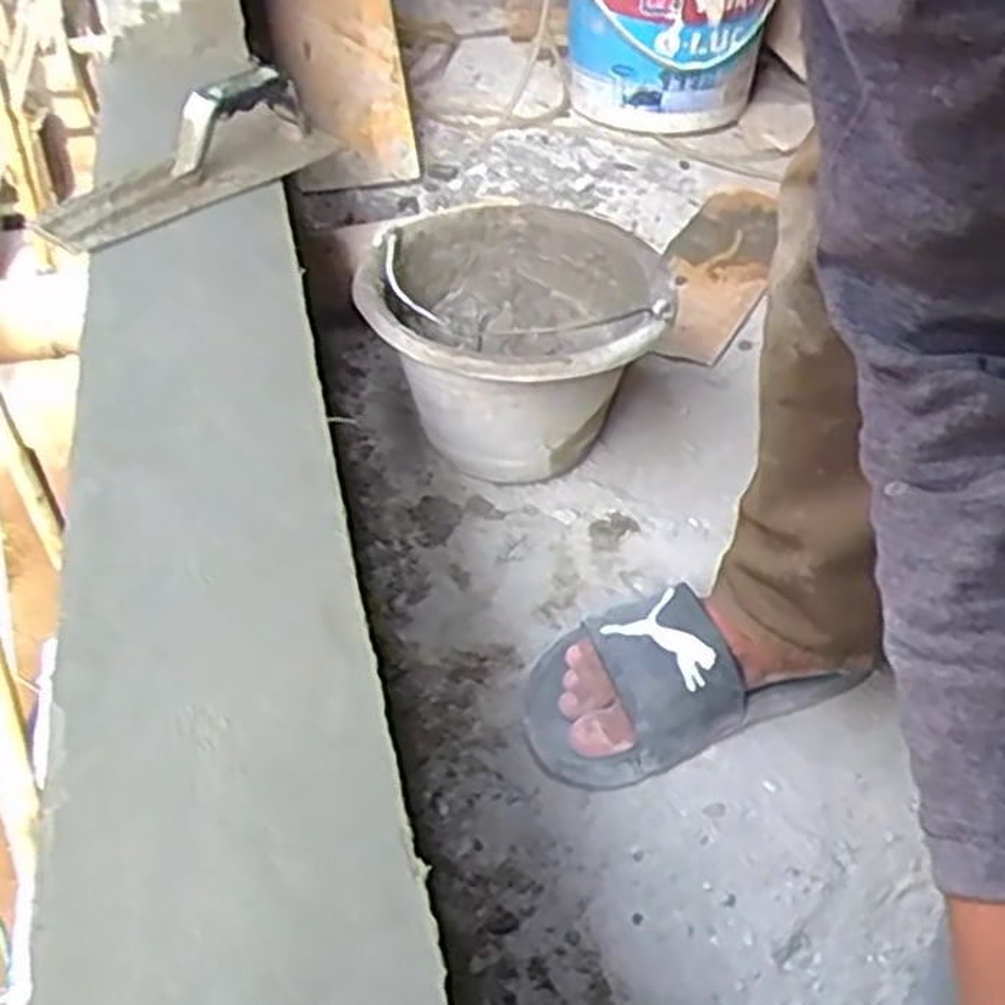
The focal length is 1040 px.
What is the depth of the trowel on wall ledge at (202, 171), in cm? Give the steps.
Endpoints: (29, 226), (303, 118)
Actual size ≈ 21.4 cm
Apparent size = √((303 - 29)² + (226 - 118)²) = 295 px
Depth = focal length × actual size / apparent size = 1040 × 21.4 / 295 = 75.4 cm
